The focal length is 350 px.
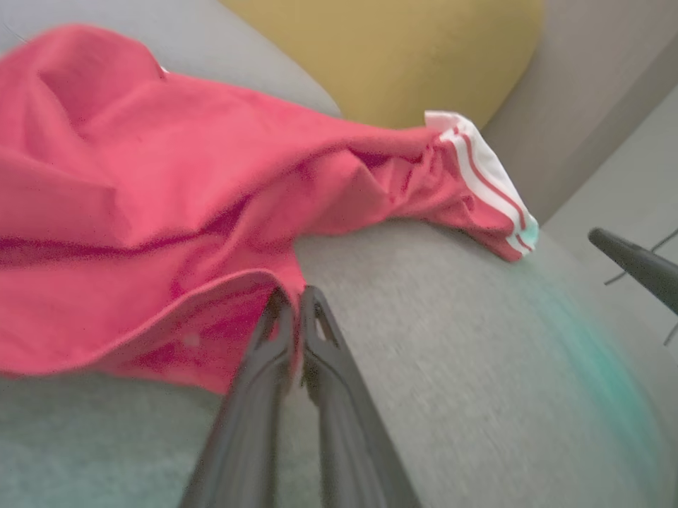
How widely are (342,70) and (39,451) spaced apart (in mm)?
801

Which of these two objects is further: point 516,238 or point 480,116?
point 480,116

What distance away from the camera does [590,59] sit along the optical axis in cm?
72.5

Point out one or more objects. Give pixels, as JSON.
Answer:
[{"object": "garment", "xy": [56, 190]}]

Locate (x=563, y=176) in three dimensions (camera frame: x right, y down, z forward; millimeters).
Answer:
(473, -163, 790)

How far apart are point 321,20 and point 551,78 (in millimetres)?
501

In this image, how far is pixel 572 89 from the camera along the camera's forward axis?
0.749 m

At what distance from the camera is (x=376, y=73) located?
0.686 meters

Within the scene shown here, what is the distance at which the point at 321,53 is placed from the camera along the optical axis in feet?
2.562

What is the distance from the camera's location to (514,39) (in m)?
0.702

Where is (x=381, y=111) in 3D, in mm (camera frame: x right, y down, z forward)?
(79, -274, 691)

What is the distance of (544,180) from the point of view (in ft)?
2.616

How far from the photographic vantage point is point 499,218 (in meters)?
0.282

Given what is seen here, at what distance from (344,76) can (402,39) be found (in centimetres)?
13.7

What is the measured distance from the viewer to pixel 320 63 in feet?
2.572

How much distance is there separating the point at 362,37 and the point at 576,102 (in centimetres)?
44.5
